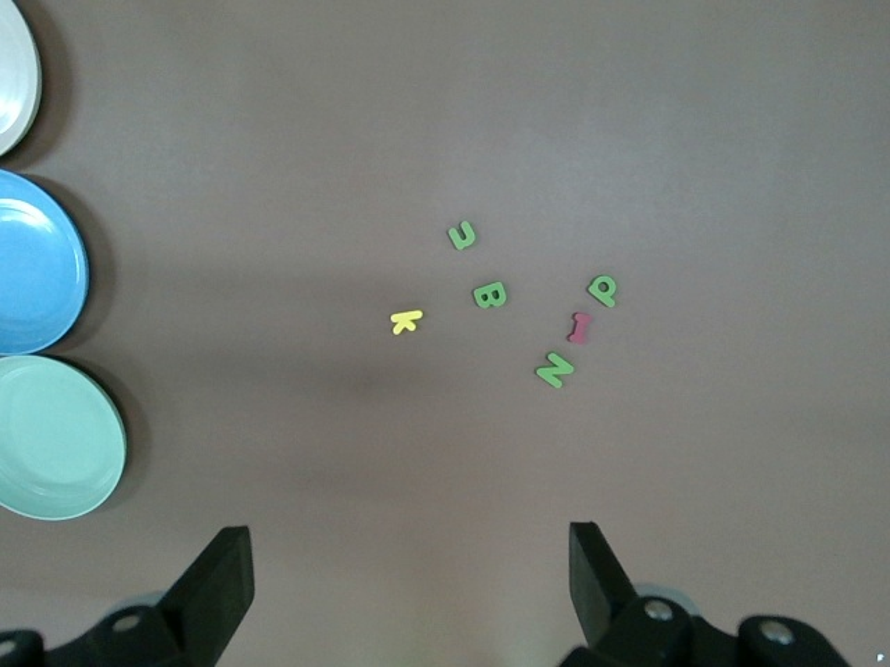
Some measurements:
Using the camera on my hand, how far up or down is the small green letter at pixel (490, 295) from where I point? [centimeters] 5.5 cm up
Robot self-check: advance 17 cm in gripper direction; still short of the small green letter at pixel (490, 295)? yes
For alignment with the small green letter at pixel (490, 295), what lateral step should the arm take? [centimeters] 5.9 cm right
